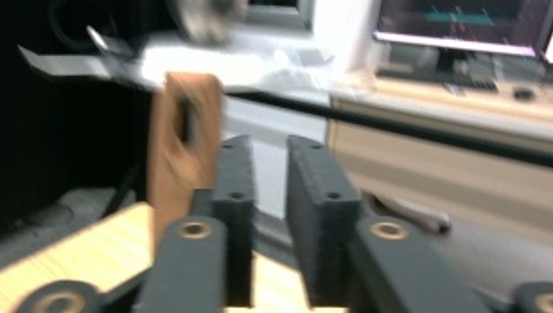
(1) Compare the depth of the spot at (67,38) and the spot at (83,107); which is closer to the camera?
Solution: spot at (67,38)
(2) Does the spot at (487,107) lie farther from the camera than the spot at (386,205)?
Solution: no
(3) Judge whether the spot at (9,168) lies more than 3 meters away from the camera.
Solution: no
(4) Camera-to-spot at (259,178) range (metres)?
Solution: 1.83
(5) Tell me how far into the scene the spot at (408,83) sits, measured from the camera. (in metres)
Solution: 1.52
